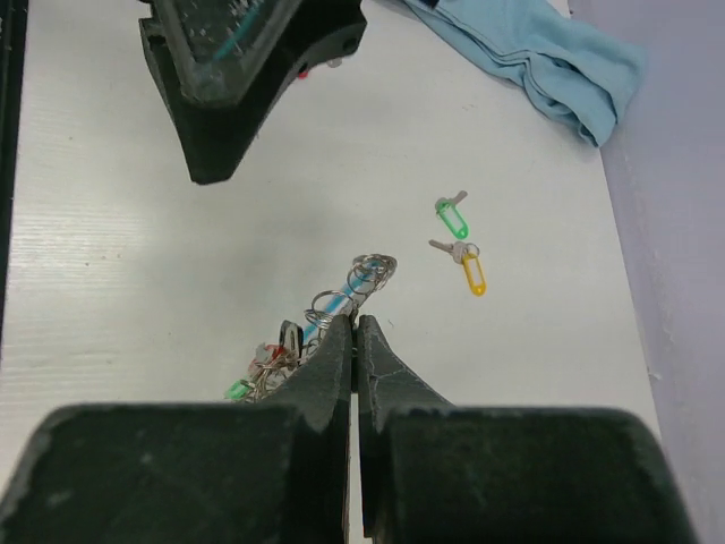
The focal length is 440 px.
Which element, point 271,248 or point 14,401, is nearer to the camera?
point 14,401

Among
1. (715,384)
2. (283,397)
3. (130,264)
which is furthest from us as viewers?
(715,384)

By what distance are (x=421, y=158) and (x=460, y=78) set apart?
142 millimetres

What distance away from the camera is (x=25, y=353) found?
30.4cm

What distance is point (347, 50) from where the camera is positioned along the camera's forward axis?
22.0 cm

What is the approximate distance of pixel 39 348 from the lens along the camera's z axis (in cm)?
30.7

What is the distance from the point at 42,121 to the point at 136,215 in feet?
0.324

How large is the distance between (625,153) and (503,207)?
0.851 feet

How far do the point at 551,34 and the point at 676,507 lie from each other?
68.4 centimetres

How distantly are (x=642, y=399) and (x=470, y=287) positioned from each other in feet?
0.999

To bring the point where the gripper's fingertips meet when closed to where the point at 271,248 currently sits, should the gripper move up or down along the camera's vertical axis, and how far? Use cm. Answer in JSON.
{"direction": "up", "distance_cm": 3.9}

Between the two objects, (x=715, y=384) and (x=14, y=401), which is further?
(x=715, y=384)

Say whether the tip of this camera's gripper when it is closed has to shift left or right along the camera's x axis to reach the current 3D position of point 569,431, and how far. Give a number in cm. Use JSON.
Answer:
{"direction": "right", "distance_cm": 1.8}

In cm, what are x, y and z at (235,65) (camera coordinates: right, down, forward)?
(-3.7, -6.0, 12.6)

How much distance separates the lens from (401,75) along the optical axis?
516 mm

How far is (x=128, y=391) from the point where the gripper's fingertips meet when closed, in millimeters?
255

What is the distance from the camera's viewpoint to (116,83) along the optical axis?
37.1cm

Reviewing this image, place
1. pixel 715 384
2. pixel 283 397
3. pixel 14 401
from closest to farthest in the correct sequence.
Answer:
1. pixel 283 397
2. pixel 14 401
3. pixel 715 384

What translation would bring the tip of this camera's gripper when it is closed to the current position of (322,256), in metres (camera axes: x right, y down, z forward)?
(-0.036, -0.033, 0.269)

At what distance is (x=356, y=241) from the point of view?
439mm

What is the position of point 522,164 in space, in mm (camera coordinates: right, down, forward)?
(210, -142, 575)

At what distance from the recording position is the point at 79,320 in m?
0.322

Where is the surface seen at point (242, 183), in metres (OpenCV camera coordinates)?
(-0.108, -0.082, 0.401)

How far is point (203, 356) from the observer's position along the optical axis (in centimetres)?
35.4

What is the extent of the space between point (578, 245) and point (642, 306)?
0.136 metres

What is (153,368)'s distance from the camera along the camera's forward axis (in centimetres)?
33.6

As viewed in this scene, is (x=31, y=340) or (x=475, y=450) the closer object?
(x=475, y=450)
